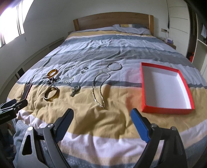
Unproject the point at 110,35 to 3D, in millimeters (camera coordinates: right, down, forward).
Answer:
(128, -791, 1014)

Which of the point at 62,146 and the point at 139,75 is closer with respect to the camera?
the point at 62,146

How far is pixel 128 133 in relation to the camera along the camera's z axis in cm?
16.0

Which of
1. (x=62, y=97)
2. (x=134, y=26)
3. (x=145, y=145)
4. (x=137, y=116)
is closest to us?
(x=137, y=116)

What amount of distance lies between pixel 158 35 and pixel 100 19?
1.379 m

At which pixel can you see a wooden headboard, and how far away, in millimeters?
(111, 19), 1229 millimeters

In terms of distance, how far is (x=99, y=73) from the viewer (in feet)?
1.093

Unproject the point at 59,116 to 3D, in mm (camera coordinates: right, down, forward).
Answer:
(-125, 85, 198)

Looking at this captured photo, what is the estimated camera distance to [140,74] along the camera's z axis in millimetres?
299

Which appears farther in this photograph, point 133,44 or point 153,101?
point 133,44

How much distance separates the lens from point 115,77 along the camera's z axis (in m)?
0.304

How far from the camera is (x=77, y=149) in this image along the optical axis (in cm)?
13.3

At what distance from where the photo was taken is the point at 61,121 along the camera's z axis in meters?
0.075

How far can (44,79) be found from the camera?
1.193ft

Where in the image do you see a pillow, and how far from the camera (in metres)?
(136,25), 1.150 metres

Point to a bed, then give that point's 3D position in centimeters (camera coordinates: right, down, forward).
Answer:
(103,52), at (0.8, -24.2, 50.8)

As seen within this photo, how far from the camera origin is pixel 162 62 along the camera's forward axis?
1.115ft

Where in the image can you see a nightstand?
(170, 44)

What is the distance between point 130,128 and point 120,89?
0.129 m

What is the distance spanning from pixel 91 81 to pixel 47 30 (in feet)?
6.159

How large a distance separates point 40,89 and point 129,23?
1.849 metres

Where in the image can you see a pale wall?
(51,19)
